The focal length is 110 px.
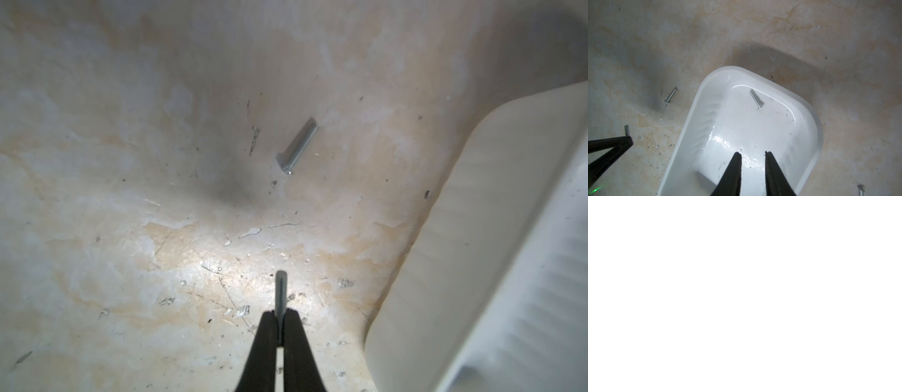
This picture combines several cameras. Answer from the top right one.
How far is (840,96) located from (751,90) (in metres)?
0.140

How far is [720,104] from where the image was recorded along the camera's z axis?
0.685ft

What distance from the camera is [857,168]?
16.9 cm

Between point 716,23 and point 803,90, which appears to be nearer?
point 803,90

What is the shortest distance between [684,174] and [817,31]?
32.6 centimetres

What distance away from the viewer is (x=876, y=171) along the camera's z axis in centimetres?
16.5

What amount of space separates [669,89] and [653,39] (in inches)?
4.33

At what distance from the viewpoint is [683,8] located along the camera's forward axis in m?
0.224

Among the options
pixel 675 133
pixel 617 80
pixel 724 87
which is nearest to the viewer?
pixel 724 87

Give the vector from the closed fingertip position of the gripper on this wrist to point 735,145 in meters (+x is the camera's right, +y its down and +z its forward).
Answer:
(-0.021, 0.034, 0.108)

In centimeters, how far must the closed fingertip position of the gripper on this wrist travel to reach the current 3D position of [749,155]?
11.4

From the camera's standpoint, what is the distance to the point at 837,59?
0.567ft

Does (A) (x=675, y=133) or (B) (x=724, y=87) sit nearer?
(B) (x=724, y=87)

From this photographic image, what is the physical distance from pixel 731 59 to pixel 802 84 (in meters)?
0.131

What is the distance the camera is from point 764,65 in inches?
7.62

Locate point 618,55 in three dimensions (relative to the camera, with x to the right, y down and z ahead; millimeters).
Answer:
(-298, -89, 256)

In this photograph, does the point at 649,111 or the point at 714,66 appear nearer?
the point at 714,66

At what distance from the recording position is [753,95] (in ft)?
0.642

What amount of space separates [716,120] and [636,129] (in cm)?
19.6

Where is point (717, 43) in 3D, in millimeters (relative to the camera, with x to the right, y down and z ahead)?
(-56, -96, 210)

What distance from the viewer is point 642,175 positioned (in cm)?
24.6

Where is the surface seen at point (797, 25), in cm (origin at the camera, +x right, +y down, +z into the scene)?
(8.4, -11.1, 18.3)

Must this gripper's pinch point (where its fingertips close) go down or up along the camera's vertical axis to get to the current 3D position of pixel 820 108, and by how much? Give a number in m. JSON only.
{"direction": "up", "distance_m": 0.033}

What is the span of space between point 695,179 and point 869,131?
31.0 cm

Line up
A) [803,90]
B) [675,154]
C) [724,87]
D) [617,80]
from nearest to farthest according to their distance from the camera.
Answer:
[675,154], [803,90], [724,87], [617,80]

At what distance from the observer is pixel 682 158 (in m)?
0.174

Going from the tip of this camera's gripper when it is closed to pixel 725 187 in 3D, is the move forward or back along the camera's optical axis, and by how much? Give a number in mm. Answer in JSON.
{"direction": "back", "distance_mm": 36}
